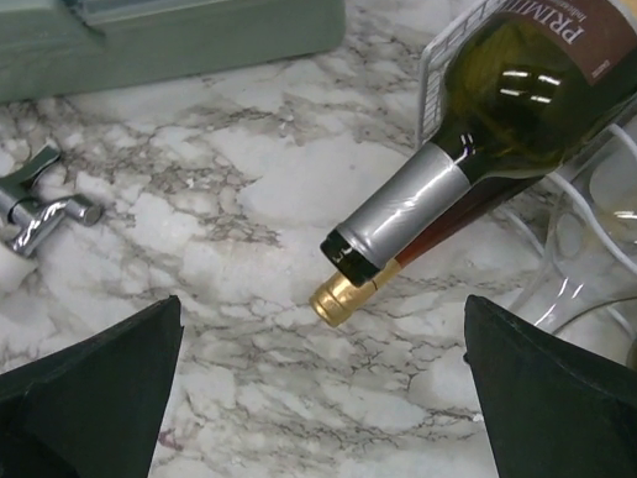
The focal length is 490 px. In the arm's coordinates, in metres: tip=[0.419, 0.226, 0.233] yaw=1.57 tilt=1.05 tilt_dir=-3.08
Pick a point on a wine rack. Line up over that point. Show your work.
Wine rack: pixel (443, 46)
Spot straight below the gripper: (367, 324)
Offset right in the picture: about 0.050 m
Offset up in the picture: about 0.128 m
Picture right, in the arm's axes = (cos(yaw), sin(yaw)) = (cos(1.57), sin(1.57)) = (0.001, 1.000)
Picture up, in the arm's axes = (-sin(yaw), cos(yaw)) = (-1.000, 0.001)
Move = offset right * picture right + offset up * picture up = 0.050 * (0.001, 1.000) + 0.128 * (-1.000, 0.001) = (-0.128, 0.050) m
Goal = tip + move = (0.419, 0.226) + (-0.128, 0.050) = (0.291, 0.276) m
Length of the move = sqrt((-0.128)^2 + 0.050^2) = 0.137 m
Lined up to begin with (within 0.02 m)? 0.137 >= 0.02, so no
